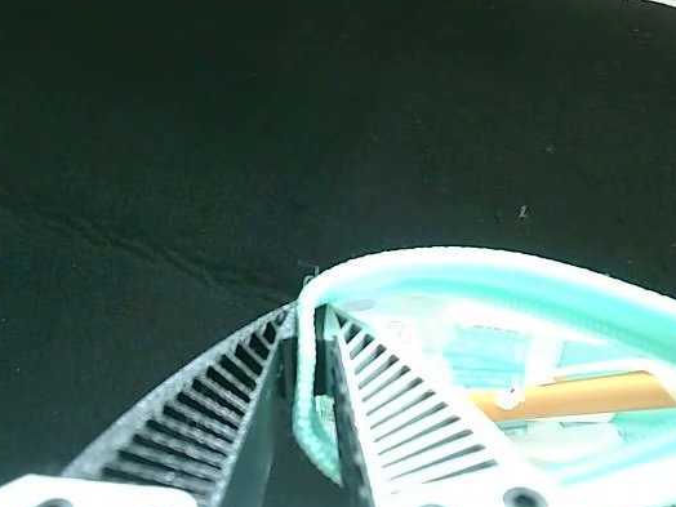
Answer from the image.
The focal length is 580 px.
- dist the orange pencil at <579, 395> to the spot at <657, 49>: 259 millimetres
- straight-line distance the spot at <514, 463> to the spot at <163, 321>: 236 millimetres
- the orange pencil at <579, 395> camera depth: 140 millimetres
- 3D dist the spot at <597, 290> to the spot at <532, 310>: 15 millimetres
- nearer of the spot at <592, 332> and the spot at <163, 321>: the spot at <592, 332>
